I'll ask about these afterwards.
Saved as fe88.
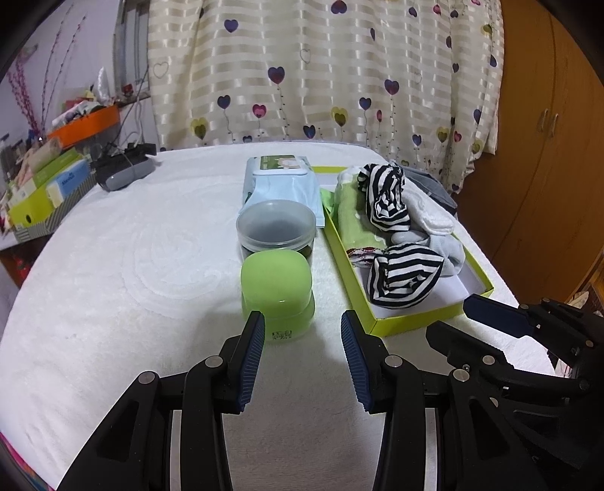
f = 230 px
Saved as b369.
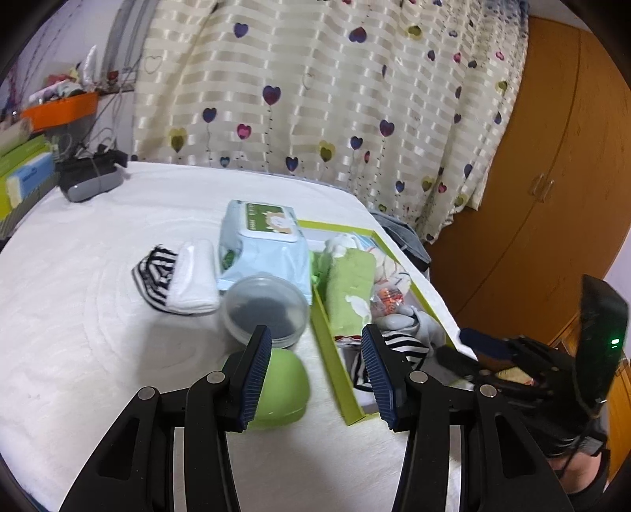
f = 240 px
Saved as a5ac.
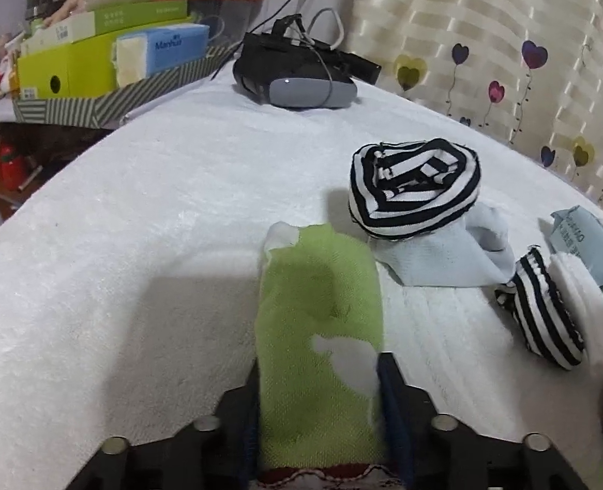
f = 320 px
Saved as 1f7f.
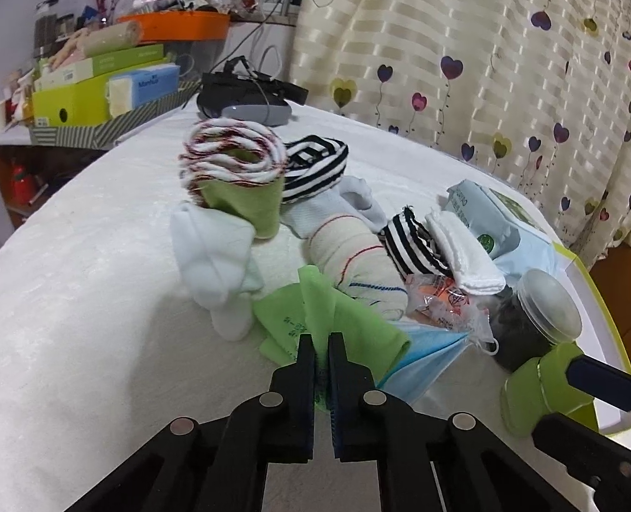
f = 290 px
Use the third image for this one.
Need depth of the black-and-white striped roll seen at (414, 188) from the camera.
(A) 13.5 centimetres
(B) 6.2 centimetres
A
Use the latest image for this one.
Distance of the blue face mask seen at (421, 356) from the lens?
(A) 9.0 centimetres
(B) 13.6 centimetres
B
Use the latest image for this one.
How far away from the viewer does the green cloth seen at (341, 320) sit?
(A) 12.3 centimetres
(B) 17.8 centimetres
A
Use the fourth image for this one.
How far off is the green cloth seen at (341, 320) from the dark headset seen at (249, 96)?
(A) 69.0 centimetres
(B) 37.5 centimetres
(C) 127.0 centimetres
B
